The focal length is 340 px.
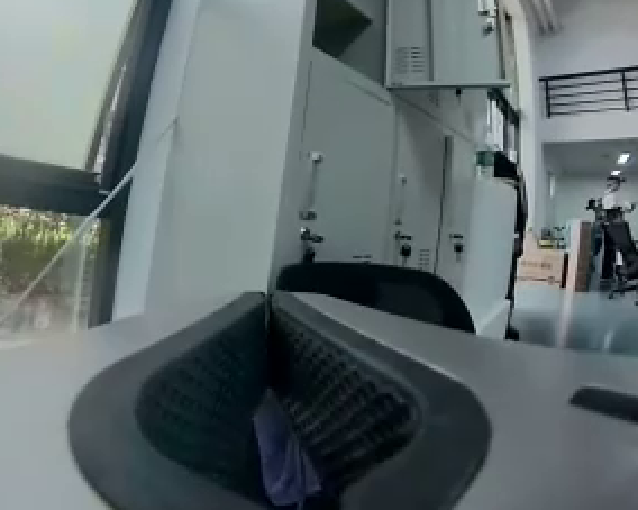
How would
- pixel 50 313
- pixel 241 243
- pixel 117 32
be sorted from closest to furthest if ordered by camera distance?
pixel 241 243, pixel 117 32, pixel 50 313

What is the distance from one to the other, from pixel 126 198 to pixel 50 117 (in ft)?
1.258

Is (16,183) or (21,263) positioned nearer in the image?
(16,183)

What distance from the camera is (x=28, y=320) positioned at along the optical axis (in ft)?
3.091

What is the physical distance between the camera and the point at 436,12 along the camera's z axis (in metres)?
0.621

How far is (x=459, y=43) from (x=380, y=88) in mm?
206

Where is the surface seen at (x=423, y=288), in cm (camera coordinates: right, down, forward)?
(16.7, 5.8, 57.1)

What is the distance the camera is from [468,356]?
0.251 ft

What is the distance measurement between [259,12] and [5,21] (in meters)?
0.883

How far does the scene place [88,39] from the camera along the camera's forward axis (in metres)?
0.818

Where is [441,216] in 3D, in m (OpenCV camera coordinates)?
(0.350, -0.096, 0.974)

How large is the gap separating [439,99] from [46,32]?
126.6 cm

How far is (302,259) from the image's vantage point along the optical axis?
55.9cm

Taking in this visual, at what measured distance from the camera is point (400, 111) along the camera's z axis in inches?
28.73

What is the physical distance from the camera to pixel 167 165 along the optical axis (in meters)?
0.774

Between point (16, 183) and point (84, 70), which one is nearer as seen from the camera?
point (16, 183)

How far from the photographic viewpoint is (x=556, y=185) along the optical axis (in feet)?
18.826

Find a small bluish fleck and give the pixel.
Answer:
[281, 452]
